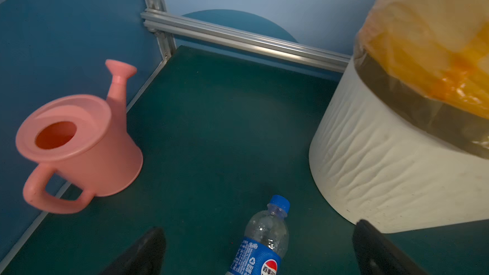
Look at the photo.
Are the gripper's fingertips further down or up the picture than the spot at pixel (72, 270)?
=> In the picture, the gripper's fingertips appear further up.
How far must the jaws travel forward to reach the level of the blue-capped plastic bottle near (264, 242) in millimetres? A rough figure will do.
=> Around 89 mm to go.
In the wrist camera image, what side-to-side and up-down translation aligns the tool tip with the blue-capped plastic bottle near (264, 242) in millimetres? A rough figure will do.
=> Needs 13 mm to the right and 141 mm down to point at the blue-capped plastic bottle near (264, 242).
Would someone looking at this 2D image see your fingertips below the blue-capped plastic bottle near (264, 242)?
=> No.
